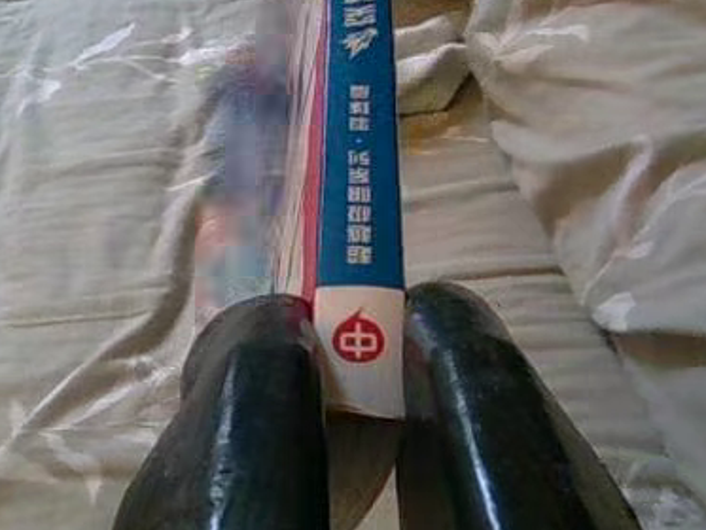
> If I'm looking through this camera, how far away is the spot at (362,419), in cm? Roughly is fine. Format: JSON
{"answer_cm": 9}
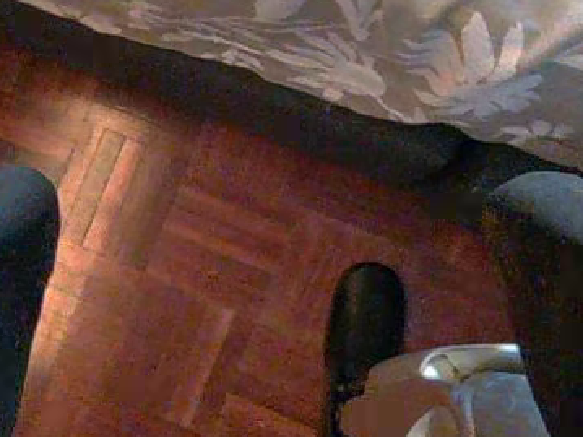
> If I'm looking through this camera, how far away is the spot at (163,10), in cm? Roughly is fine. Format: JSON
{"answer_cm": 36}
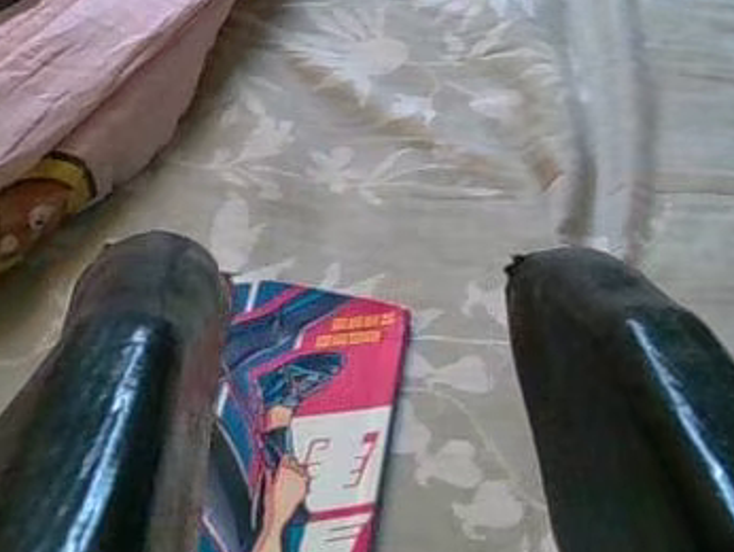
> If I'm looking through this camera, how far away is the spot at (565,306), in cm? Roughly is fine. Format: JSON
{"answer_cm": 9}
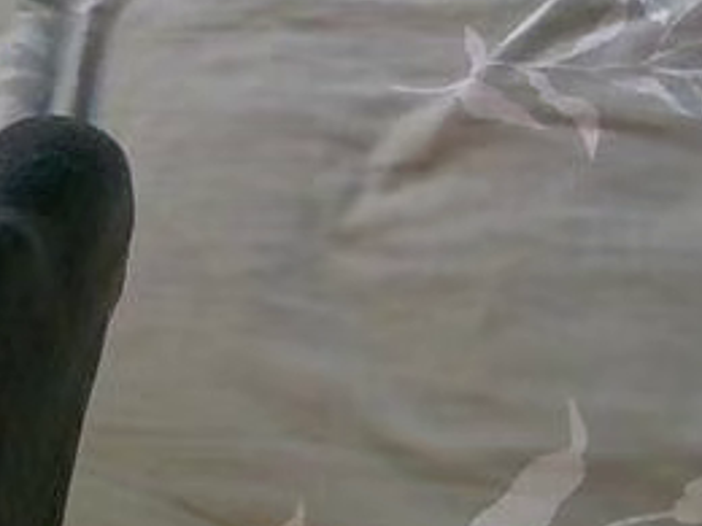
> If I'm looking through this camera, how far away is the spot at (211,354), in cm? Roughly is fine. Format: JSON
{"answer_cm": 44}
